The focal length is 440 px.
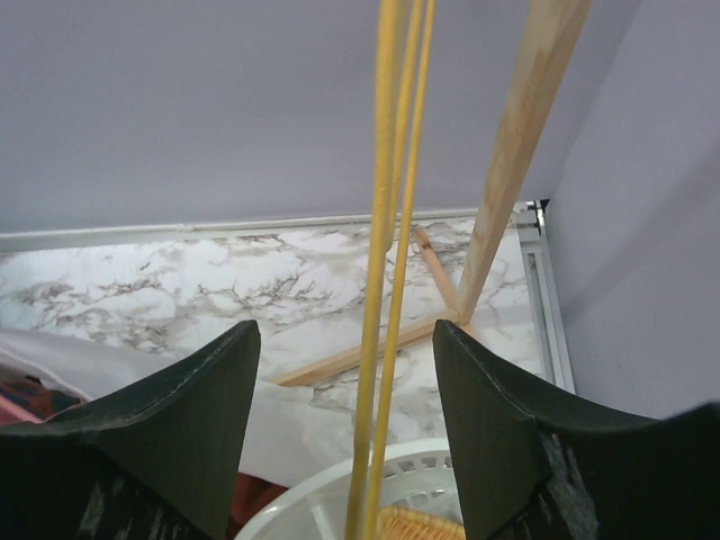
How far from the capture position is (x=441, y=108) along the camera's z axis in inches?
19.06

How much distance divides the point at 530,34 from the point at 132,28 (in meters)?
0.365

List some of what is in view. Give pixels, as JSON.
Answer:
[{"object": "hanger", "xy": [377, 282]}]

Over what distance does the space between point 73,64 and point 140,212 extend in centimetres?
27.6

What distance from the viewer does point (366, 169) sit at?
582 millimetres

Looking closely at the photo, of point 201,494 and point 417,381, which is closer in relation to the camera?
point 201,494

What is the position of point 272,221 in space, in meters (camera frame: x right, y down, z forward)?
(-0.140, -0.080, 0.686)

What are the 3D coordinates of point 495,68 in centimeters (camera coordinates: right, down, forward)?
(13.2, -20.3, 43.6)

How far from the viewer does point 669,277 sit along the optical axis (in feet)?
1.184

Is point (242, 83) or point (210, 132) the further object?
point (210, 132)

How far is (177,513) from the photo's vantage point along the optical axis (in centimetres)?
8.5

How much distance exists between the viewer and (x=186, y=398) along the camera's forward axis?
0.089 meters

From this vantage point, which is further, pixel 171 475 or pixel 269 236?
pixel 269 236

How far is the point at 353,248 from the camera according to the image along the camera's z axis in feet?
2.130

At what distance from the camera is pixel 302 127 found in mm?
511

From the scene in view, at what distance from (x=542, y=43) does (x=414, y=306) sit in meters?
0.432

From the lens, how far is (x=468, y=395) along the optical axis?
10.3 centimetres

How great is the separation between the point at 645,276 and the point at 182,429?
1.401 ft
